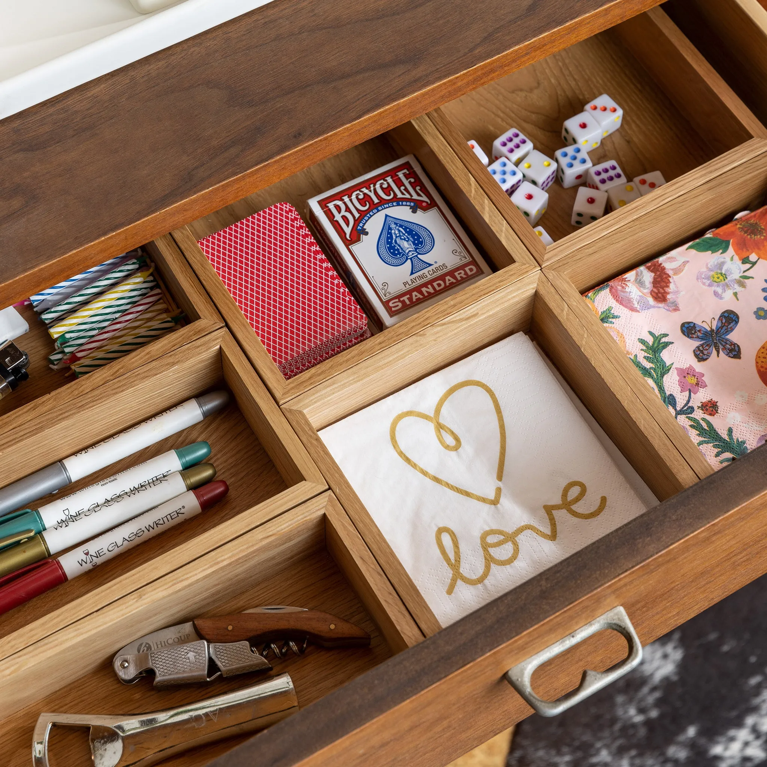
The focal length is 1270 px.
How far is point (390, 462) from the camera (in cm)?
69.4
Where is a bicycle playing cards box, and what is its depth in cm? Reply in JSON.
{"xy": [396, 241], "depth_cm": 73.4}
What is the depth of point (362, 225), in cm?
73.6
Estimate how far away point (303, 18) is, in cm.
56.4
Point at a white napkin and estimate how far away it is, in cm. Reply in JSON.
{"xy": [481, 475], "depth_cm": 69.3}
